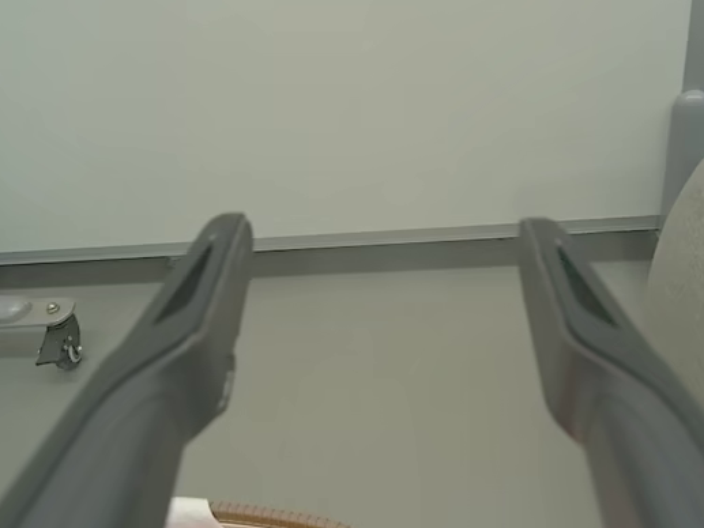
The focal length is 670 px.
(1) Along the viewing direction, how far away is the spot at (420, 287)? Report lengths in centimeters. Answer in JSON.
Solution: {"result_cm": 85.7}
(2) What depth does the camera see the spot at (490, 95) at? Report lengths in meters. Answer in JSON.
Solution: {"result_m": 0.713}
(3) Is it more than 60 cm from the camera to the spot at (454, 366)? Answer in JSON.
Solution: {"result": true}
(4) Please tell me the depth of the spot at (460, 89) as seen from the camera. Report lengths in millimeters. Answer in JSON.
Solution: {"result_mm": 713}
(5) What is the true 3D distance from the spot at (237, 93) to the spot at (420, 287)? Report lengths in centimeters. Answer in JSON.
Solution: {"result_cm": 33.1}
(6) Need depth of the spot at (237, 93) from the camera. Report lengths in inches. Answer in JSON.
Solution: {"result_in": 29.3}
